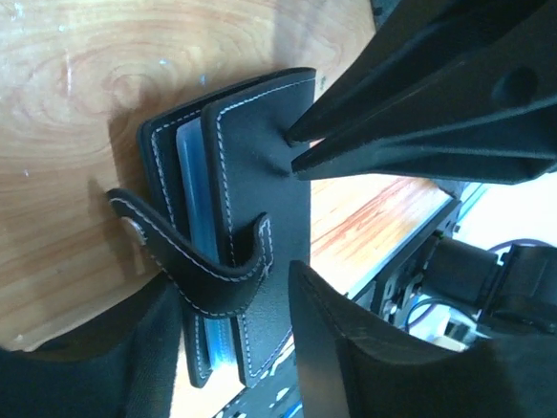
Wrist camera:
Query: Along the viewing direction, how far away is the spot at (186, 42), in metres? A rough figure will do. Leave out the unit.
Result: 0.12
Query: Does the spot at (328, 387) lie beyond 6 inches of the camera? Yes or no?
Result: no
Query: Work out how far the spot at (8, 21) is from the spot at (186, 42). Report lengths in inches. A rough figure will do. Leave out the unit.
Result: 2
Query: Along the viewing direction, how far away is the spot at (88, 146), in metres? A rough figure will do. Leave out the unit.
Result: 0.10
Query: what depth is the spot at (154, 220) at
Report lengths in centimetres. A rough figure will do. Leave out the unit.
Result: 11
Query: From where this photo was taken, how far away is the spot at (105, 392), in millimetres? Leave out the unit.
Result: 60
